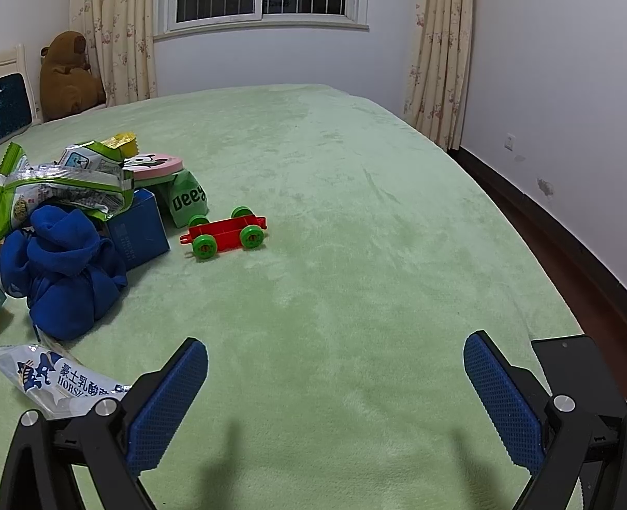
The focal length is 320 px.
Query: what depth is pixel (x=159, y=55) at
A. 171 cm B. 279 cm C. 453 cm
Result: A
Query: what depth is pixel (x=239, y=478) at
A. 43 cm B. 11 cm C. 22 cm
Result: B
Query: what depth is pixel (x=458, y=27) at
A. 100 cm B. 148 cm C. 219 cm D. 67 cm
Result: B
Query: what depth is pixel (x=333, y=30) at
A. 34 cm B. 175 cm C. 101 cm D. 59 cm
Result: B
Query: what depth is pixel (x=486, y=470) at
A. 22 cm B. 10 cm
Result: B
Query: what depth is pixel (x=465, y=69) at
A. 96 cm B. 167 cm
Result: B
